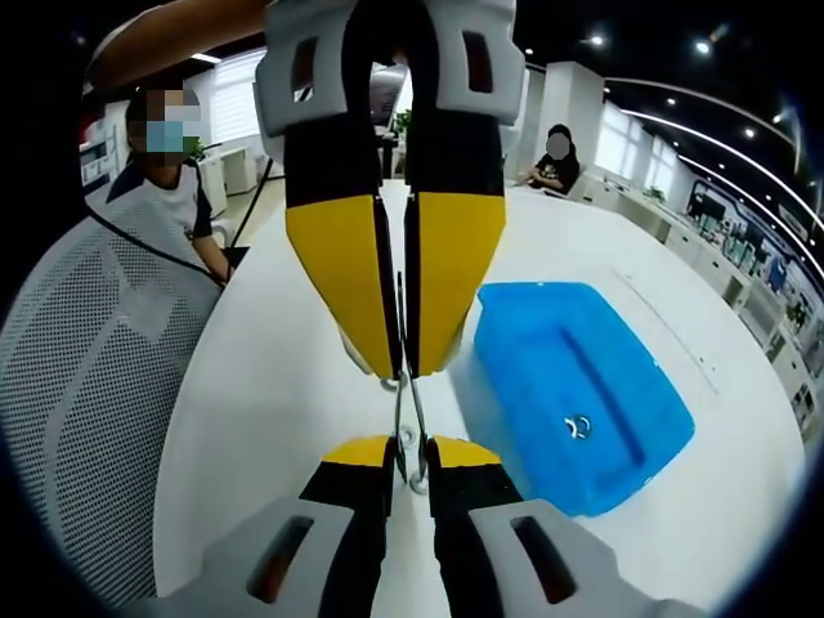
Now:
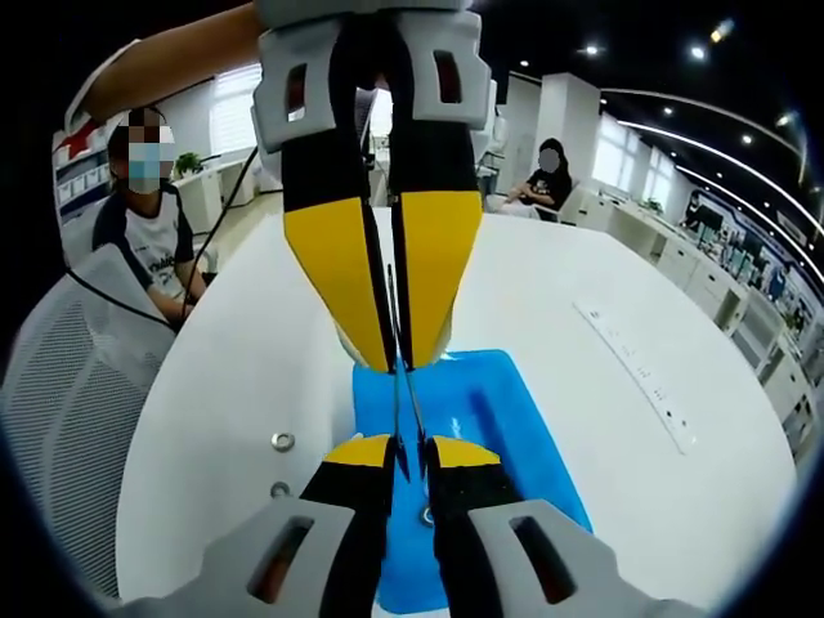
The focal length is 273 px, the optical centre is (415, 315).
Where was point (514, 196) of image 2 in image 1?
[522, 180]
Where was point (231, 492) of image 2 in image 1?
hidden
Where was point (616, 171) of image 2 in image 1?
[618, 159]
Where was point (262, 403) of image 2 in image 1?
hidden
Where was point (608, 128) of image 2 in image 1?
[611, 116]
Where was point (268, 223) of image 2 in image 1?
hidden
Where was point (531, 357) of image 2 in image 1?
hidden
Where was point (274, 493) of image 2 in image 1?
hidden
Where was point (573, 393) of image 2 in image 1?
hidden
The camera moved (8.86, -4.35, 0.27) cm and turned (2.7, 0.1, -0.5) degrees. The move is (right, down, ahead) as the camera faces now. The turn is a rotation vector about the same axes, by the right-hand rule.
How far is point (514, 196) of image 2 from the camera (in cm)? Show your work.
In image 1: (522, 180)
Lens distortion: too large to triangulate
Estimated depth ~ 211.0 cm
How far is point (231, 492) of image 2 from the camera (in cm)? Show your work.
In image 1: hidden, so can't triangulate
Estimated depth ~ 13.5 cm
